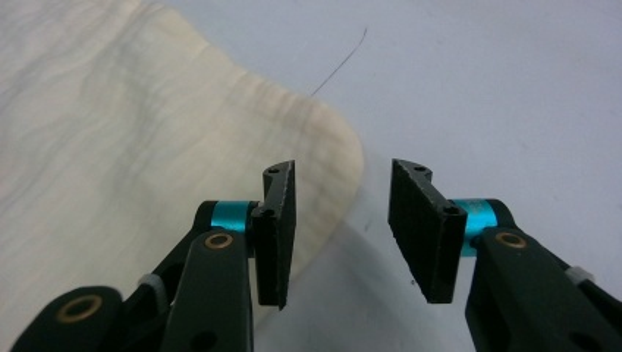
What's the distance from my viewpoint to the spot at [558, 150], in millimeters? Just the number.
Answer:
130
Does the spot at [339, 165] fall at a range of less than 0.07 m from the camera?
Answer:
no
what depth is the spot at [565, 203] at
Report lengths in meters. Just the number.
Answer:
0.121
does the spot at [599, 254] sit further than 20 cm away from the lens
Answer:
no
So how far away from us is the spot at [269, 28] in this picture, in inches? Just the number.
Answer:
6.4
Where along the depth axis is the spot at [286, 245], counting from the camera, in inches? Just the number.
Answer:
3.1
